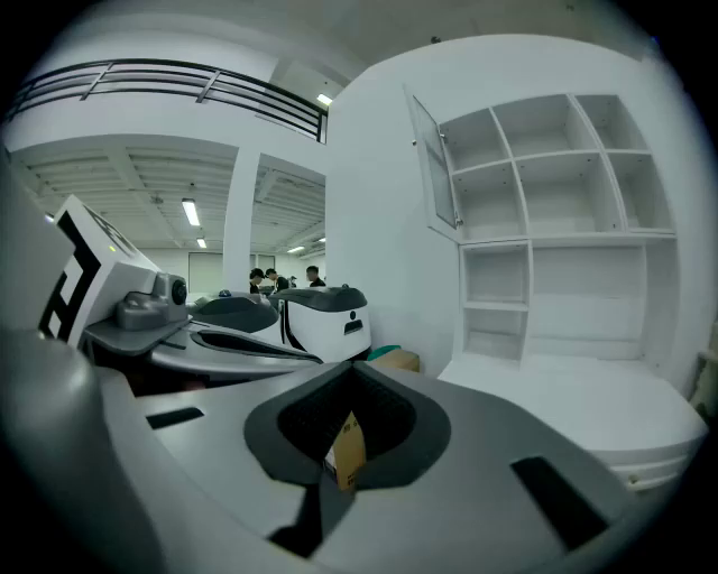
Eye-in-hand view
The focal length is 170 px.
From the viewpoint of this photo, the point at column 381, row 169 is 1.16 metres away.
The depth at the point at column 339, row 249 is 1.56 metres.
distance from the point at column 444, row 278 to the point at column 277, row 146 is roughly 1.88 metres
Measured from the camera, the closer of the point at column 444, row 278 and the point at column 236, row 241 is the point at column 444, row 278.
Between the point at column 314, row 227 and the point at column 373, row 341, the one closer to the camera is the point at column 373, row 341.
